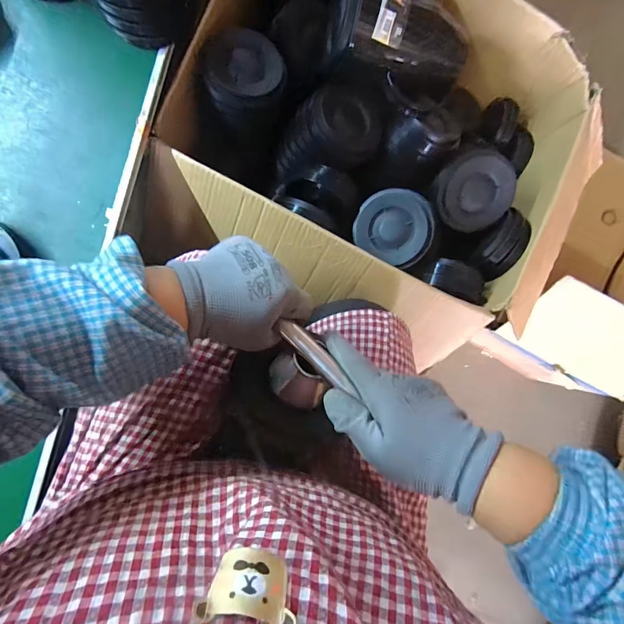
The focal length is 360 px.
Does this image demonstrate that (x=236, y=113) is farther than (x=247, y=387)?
Yes

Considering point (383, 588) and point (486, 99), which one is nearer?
point (383, 588)

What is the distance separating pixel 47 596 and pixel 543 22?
35.40 inches

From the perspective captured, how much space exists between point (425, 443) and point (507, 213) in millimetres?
484

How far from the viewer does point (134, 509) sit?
23.7cm

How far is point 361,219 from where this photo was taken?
22.58 inches

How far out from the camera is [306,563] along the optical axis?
0.627ft

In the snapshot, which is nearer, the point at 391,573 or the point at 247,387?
the point at 391,573

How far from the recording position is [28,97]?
0.441 metres

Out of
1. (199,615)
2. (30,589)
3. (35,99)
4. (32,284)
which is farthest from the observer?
(35,99)

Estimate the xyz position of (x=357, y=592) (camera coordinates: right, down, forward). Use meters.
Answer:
(0.026, 0.161, 0.206)

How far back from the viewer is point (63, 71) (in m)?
0.448

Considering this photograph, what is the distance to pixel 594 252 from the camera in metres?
0.998

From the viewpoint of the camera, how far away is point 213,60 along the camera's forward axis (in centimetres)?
51.4

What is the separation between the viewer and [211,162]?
593 millimetres

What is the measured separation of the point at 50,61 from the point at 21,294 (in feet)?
1.359

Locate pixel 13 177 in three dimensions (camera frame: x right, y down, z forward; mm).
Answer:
(-364, -164, 438)

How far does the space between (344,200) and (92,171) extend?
1.190 ft

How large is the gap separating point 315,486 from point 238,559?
0.457 feet

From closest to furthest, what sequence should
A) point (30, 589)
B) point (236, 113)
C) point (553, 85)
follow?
point (30, 589)
point (236, 113)
point (553, 85)

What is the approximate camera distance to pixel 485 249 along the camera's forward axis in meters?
0.599

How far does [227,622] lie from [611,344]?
118.7 cm

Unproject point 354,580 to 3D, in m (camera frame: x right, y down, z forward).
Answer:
(0.025, 0.160, 0.213)
